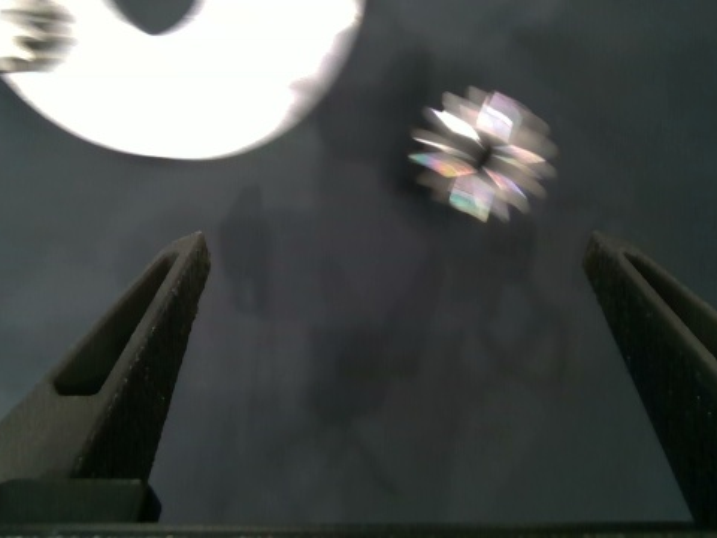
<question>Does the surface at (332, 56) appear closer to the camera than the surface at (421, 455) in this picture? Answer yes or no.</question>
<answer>Yes.</answer>
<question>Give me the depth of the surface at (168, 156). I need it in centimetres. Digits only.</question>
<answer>19.4</answer>
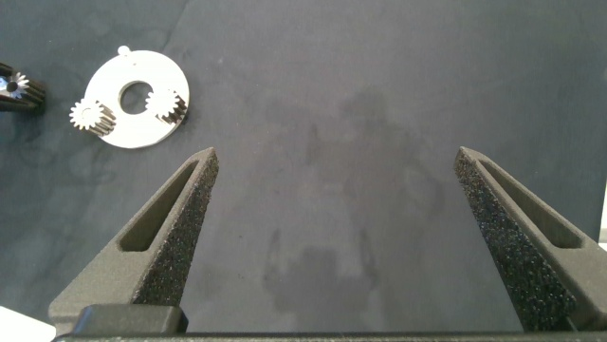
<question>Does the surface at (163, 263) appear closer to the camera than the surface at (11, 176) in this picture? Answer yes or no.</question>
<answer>Yes.</answer>
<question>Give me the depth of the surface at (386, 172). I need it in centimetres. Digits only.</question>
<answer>39.3</answer>
